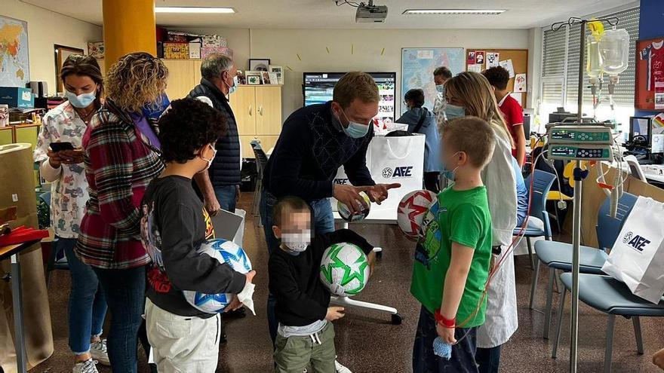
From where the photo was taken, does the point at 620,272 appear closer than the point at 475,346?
No

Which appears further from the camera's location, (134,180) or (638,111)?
(638,111)

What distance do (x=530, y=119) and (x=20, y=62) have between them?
6612mm

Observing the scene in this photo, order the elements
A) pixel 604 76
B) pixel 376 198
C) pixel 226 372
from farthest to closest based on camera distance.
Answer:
pixel 604 76, pixel 226 372, pixel 376 198

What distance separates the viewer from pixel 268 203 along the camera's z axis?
242cm

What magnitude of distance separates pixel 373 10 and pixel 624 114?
3.44 metres

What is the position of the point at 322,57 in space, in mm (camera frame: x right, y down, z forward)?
(-168, -2292, 10023)

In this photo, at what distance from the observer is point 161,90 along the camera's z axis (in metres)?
2.11

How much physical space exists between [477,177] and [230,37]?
874 centimetres

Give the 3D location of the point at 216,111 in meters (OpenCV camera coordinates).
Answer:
(-0.36, -0.23, 1.74)

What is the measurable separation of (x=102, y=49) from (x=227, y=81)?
6.55m

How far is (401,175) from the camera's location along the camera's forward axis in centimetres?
404

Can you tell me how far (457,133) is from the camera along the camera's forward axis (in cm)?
185

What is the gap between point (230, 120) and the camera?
10.9 feet

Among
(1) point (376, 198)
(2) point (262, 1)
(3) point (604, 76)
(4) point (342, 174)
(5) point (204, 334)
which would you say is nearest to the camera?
(5) point (204, 334)

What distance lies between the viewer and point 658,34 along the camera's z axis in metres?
6.19

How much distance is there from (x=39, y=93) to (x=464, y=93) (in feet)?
18.8

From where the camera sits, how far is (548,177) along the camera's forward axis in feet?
13.1

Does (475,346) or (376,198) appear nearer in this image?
(475,346)

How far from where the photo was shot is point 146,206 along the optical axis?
5.58 feet

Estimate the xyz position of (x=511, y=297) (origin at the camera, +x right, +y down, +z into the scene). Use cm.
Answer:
(71, 44, 222)

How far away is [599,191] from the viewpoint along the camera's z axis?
15.1 feet

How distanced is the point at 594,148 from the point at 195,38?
8547mm
